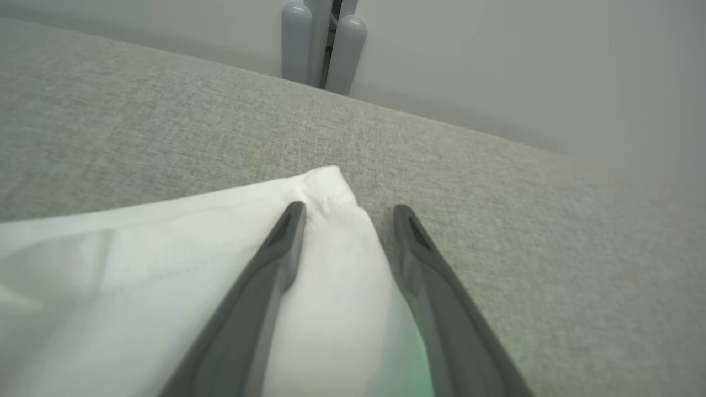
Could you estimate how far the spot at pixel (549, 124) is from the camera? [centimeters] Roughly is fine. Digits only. 40
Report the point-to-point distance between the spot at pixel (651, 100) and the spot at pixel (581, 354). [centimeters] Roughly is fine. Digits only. 43
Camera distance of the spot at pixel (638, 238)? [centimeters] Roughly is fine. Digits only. 15
